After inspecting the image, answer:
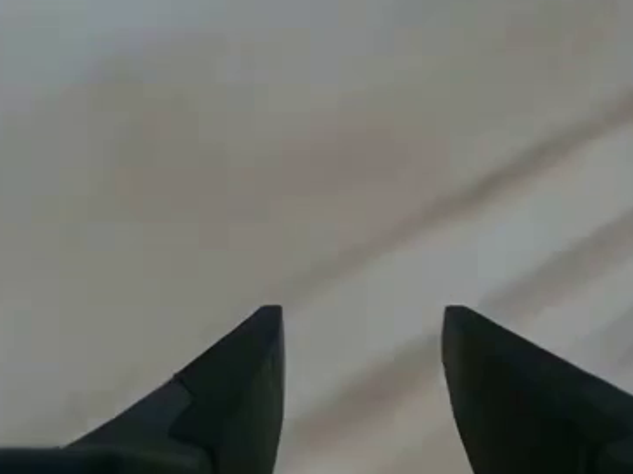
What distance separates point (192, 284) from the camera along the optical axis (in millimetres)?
187

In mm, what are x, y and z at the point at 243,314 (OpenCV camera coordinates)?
(-26, 27, 196)

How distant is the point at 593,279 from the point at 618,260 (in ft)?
0.047

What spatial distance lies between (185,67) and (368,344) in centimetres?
11.9

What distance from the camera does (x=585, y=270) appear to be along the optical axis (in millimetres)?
242

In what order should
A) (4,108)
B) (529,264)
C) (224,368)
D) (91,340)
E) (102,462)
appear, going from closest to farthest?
(102,462), (224,368), (4,108), (91,340), (529,264)

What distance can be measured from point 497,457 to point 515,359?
15 mm

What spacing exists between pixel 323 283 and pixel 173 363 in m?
0.059

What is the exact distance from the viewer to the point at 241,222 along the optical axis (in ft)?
0.613

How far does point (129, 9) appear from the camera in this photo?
0.159 m

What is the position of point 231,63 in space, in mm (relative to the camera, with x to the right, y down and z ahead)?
(-26, -53, 172)

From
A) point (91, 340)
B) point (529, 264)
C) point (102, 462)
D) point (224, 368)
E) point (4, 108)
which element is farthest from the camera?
point (529, 264)

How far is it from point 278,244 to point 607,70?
145 mm

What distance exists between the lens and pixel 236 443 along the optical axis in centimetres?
6.9

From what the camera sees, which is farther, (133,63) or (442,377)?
(442,377)

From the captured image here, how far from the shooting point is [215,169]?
0.179 meters

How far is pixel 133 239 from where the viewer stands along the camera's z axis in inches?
6.98

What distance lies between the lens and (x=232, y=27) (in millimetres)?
170

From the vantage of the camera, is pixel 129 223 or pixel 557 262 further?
pixel 557 262

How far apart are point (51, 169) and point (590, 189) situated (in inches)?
7.92

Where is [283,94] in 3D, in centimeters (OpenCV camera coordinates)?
(-1.1, -4.5, 18.0)

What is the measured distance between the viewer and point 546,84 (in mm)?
211

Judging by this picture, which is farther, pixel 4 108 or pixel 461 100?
pixel 461 100
